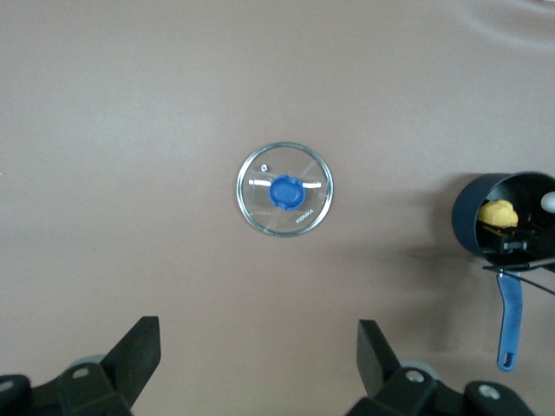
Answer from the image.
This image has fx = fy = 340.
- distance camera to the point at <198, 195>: 60.9 centimetres
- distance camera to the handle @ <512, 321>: 55.2 centimetres
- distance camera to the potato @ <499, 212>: 58.4 centimetres
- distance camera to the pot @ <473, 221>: 55.3 centimetres
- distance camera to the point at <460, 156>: 61.5 centimetres
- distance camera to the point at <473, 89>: 59.7 centimetres
